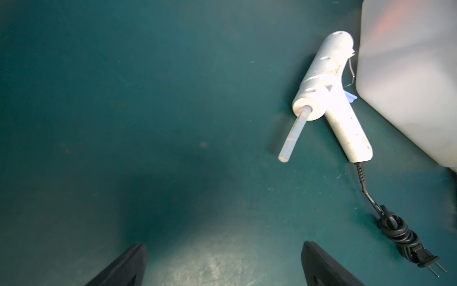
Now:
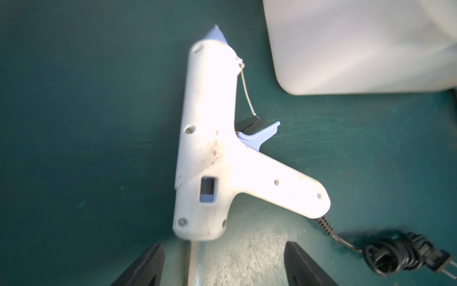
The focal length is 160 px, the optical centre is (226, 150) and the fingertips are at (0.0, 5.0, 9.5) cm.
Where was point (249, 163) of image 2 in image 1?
[342, 98]
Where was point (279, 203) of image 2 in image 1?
[345, 133]
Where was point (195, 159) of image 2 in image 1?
[327, 68]
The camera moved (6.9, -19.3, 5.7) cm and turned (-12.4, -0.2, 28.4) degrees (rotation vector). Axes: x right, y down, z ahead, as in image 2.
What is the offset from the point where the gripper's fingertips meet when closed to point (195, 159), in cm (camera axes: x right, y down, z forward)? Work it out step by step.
Match in image 1: (327, 68)
Lens distortion: small
With the camera's turn undone = (327, 68) rotated by (12.4, 0.2, -28.4) degrees = (277, -30)
Disparity in y = -30 - 159 = -189 px
Pixels from centre = -30 - 150 = -180 px
Depth = (focal length × move down - pixels from centre × move ahead) / disparity = (160 × (-19.3) - (-180) × 5.7) / (-189) = (-3088 - (-1026)) / (-189) = -2062 / (-189) = 10.9 cm
Right of the camera = (x - centre x) × depth / focal length = (195 - 226) × 10.9 / 160 = -2.1 cm
Down from the camera = (y - centre y) × depth / focal length = (159 - 150) × 10.9 / 160 = 0.6 cm
From the fingertips = (right, down, depth) - fingertips = (-2.1, 0.6, 10.9) - (0.0, 5.0, 9.5) = (-2.1, -4.4, 1.4) cm
Between the fingers? no
